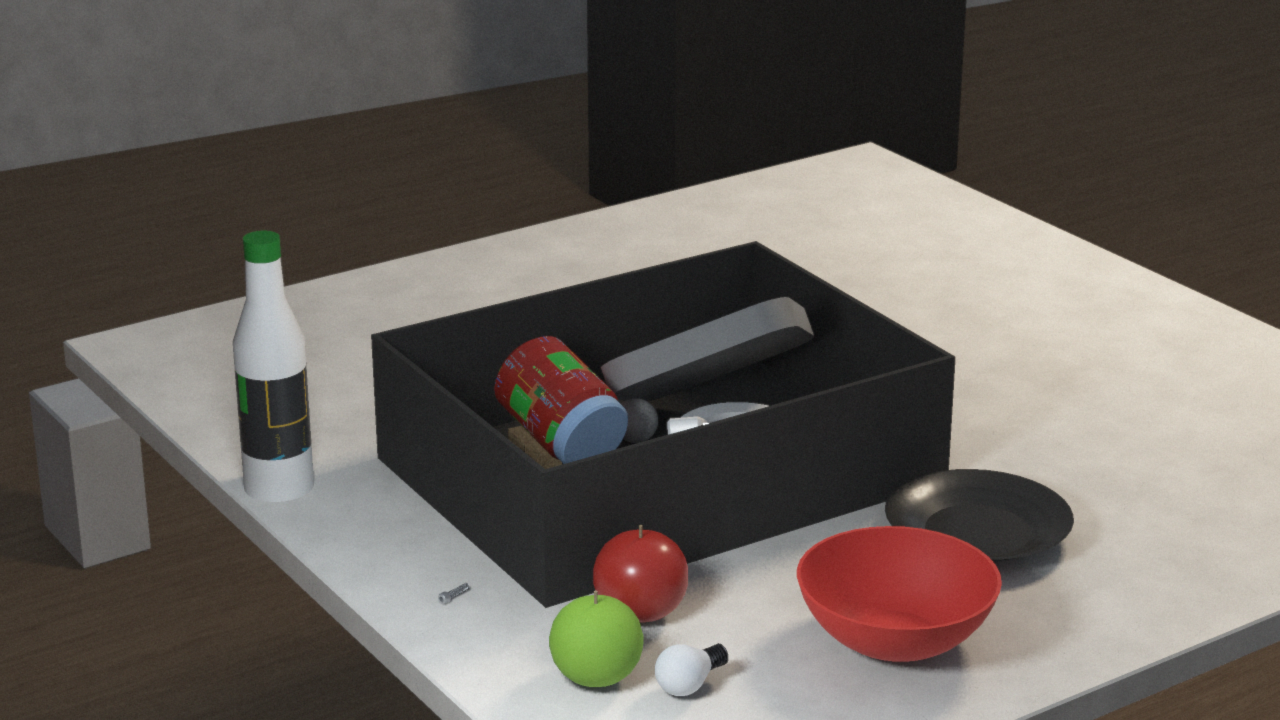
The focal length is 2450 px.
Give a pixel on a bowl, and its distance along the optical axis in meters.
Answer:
(898, 590), 1.926 meters

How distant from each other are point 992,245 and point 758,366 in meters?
0.402

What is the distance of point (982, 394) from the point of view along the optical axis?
2.271m

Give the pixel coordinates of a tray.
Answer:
[709,350]

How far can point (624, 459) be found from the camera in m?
1.913

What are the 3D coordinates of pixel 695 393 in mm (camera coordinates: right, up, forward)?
(51, -31, 2267)

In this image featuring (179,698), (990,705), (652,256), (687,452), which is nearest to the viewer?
(990,705)

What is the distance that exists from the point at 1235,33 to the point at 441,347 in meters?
3.721

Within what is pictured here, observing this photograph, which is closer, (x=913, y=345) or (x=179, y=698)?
(x=913, y=345)

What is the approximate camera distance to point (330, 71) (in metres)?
4.945

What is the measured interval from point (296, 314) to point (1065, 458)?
78.1 centimetres

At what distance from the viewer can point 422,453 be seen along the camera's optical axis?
6.784ft

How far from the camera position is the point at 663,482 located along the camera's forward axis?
194.3cm

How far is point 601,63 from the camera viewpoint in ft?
14.519

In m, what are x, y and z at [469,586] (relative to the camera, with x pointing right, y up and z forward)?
(-0.136, -0.181, 1.956)

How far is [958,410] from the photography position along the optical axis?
7.352 ft

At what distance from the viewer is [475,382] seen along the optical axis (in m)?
2.177

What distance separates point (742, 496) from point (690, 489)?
55 millimetres

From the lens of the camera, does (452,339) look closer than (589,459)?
No
